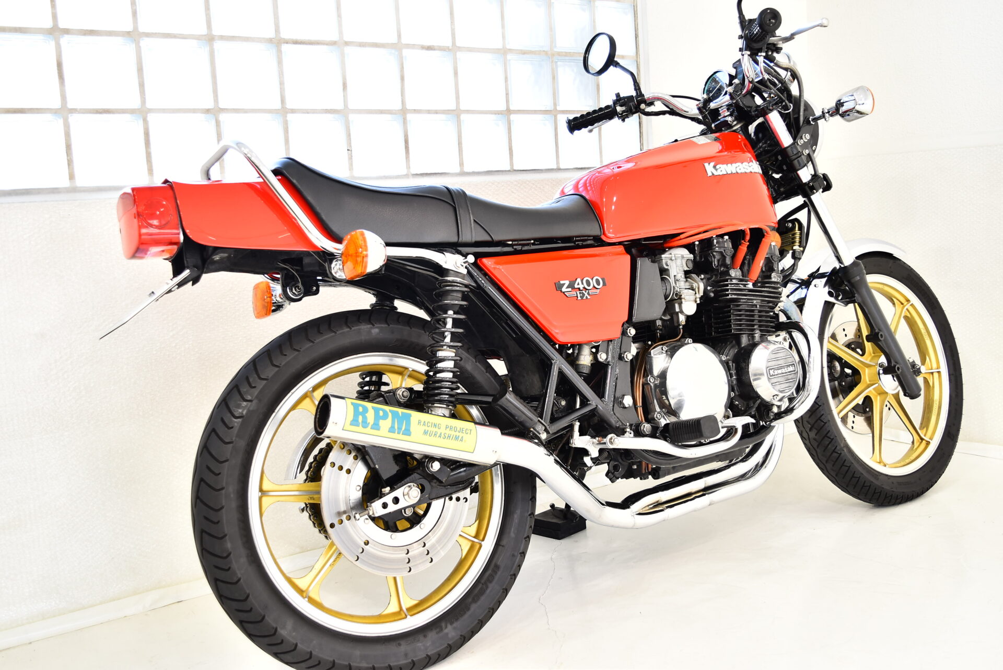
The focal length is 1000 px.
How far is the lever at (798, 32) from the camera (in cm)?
208.0
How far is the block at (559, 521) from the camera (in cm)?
244.0
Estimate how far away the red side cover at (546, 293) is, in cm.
187.9
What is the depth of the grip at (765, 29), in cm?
206.8
